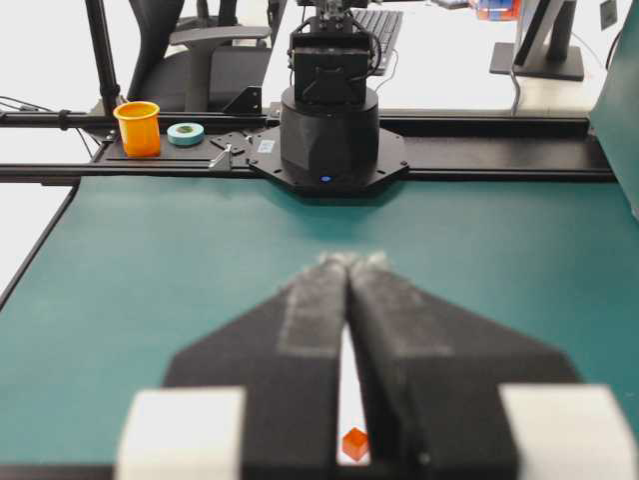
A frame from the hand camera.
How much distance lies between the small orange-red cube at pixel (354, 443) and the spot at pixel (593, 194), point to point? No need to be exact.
Approximately 48 centimetres.
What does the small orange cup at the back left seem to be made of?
Plastic
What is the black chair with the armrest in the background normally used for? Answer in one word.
Sitting
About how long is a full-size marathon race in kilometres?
About 42 kilometres
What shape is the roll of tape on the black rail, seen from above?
A round ring
